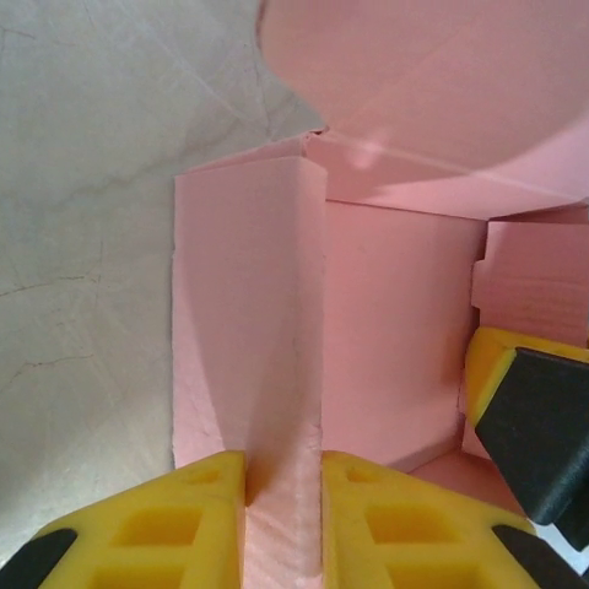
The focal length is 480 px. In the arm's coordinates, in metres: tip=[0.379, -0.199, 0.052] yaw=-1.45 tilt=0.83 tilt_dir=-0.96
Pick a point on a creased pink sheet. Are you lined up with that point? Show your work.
Creased pink sheet: pixel (249, 221)
Going straight down, the gripper lands at: (280, 478)
Gap right in the image ≈ -0.003 m
Gap up in the image ≈ 0.050 m
Image right, in the arm's axes = (cos(yaw), sin(yaw)) = (cos(-1.45), sin(-1.45)) = (0.121, -0.993)
Image up, in the arm's axes = (-sin(yaw), cos(yaw)) = (0.993, 0.121)
Move = gap right · image right + gap up · image up = -0.003 · (0.121, -0.993) + 0.050 · (0.993, 0.121) = (0.049, 0.009) m
Goal = tip + move = (0.379, -0.199) + (0.049, 0.009) = (0.428, -0.190) m
Length of the move = √(0.049² + 0.009²) = 0.050 m
Lined up (within 0.02 m)? 0.050 ≥ 0.02, so no
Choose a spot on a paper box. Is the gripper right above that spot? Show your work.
Paper box: pixel (345, 252)
Going straight down, the gripper lands at: (280, 478)
Gap right in the image ≈ 0.056 m
Gap up in the image ≈ 0.043 m
Image right, in the arm's axes = (cos(yaw), sin(yaw)) = (cos(-1.45), sin(-1.45)) = (0.121, -0.993)
Image up, in the arm's axes = (-sin(yaw), cos(yaw)) = (0.993, 0.121)
Move = gap right · image right + gap up · image up = 0.056 · (0.121, -0.993) + 0.043 · (0.993, 0.121) = (0.049, -0.050) m
Goal = tip + move = (0.379, -0.199) + (0.049, -0.050) = (0.428, -0.249) m
Length of the move = √(0.049² + (-0.050)²) = 0.070 m
Lined up (within 0.02 m)? 0.070 ≥ 0.02, so no
